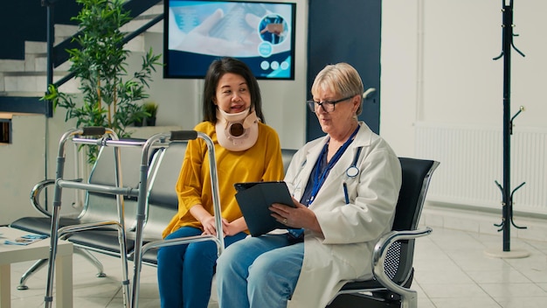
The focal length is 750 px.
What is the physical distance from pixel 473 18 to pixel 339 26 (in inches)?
55.5

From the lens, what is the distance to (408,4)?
632 cm

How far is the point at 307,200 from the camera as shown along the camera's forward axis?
110 inches

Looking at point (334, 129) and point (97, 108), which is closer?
point (334, 129)

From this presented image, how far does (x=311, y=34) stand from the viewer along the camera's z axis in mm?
7172

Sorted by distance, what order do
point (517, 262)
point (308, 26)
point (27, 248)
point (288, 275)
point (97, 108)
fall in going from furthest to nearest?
1. point (308, 26)
2. point (97, 108)
3. point (517, 262)
4. point (27, 248)
5. point (288, 275)

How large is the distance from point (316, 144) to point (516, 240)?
10.5ft

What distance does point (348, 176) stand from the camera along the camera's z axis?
2.65 meters

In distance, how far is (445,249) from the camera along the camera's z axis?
527 cm

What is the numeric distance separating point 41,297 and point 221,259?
1.77 metres

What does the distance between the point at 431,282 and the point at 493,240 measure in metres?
1.45

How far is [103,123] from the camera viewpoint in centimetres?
605

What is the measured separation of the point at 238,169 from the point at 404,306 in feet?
3.11

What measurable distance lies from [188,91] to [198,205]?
414 cm

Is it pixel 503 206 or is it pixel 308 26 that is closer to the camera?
pixel 503 206

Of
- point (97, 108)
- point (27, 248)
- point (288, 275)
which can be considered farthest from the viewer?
point (97, 108)

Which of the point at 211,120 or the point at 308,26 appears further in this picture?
the point at 308,26

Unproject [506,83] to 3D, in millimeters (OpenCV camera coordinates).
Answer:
(1566, -473, 5055)

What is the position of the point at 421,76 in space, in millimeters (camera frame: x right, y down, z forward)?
(1234, -644, 6262)

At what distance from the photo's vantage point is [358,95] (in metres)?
2.80

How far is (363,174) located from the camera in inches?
103

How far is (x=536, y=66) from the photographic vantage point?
5621 millimetres

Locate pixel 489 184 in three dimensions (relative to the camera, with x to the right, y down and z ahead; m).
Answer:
(1.70, 0.24, 5.90)
